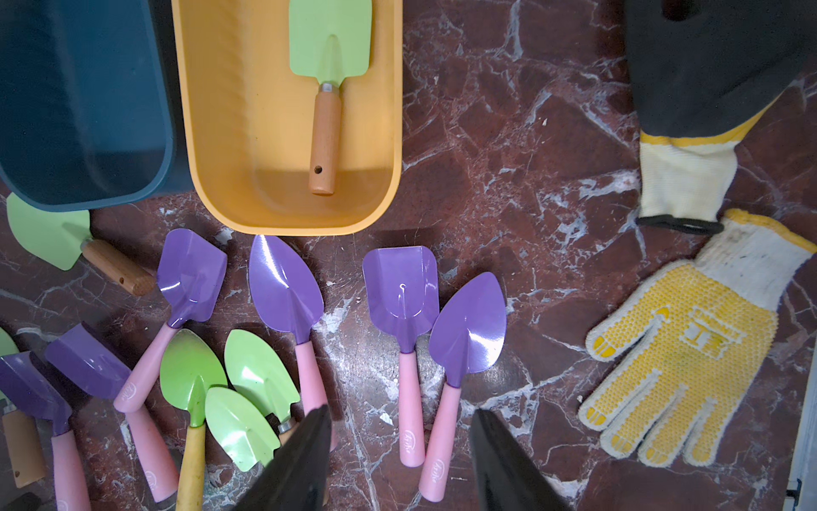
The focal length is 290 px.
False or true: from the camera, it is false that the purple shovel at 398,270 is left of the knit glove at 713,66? false
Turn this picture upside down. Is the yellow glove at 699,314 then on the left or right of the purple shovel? left
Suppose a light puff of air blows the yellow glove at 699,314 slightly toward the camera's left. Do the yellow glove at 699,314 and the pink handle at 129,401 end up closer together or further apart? closer together
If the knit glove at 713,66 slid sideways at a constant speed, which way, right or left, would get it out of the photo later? left
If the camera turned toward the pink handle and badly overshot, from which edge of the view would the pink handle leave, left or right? right
